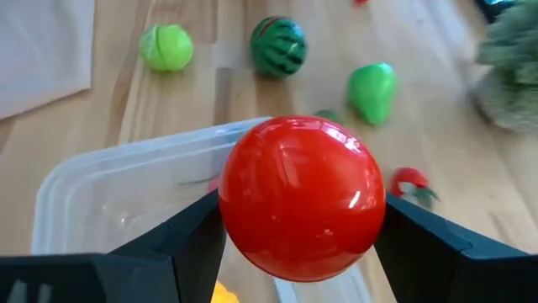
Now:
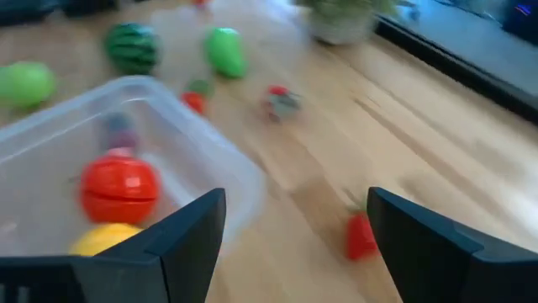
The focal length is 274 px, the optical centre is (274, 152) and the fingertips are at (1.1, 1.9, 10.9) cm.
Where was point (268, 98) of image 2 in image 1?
[400, 187]
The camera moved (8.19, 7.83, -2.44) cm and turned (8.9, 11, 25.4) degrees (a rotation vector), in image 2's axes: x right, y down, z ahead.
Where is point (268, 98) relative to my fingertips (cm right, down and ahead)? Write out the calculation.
Same point in image 1: (400, 187)
Lens distortion: small
Corrected for the turn = (400, 187) rotated by (-8.9, -11, -25.4) degrees = (355, 182)
Disparity in x = 355 − 268 = 87 px
Pixels from centre = 355 − 274 = 81 px
Depth = (focal length × move right − pixels from centre × move ahead) ÷ disparity = (274 × 8.19 − 81 × (-2.44)) ÷ 87 = (2244.06 − (-197.64)) ÷ 87 = 2441.7 ÷ 87 = 28.1 cm
Right of the camera = (x − centre x) × depth ÷ focal length = (268 − 274) × 28.1 ÷ 274 = -0.6 cm
Down from the camera = (y − centre y) × depth ÷ focal length = (98 − 152) × 28.1 ÷ 274 = -5.5 cm
Offset = (right, down, depth) − fingertips = (-0.6, -5.5, 28.1) − (1.1, 1.9, 10.9) = (-1.7, -7.4, 17.2) cm
If I closed now, would that point be between the fingertips? no
